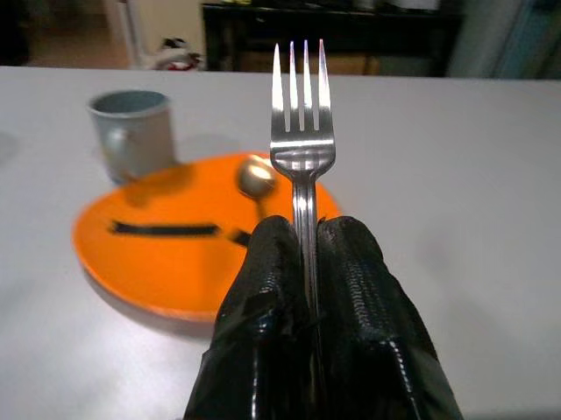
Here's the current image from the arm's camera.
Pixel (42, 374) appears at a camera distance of 211mm.
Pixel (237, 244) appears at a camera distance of 299mm.
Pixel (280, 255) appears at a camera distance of 75mm.
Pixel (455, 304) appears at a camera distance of 269mm.
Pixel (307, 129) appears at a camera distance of 129mm.
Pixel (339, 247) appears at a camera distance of 80mm.
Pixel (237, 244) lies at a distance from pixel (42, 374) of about 153mm.
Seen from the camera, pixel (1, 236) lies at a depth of 303mm.
